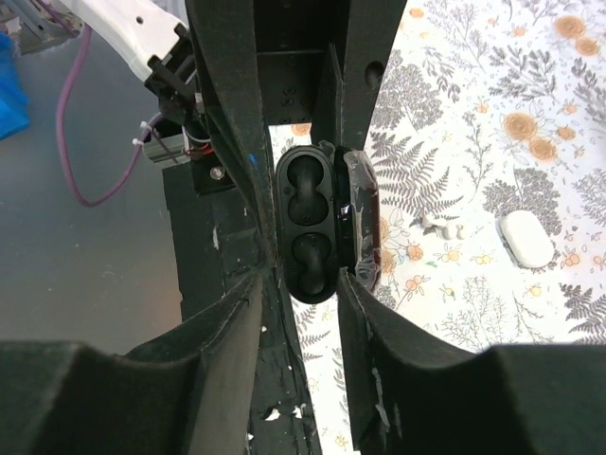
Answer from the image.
distance camera the point at (123, 354)
Give it in cm. Round it. Answer: 44
Which is the closer of the two, the point at (539, 221) or the point at (333, 237)? Answer: point at (333, 237)
Need depth of the point at (26, 130) from the camera. Give it in cm. Round it. Answer: 56
Guess how far the point at (478, 275) is from the lens. Give it in cm. Round it. Answer: 42
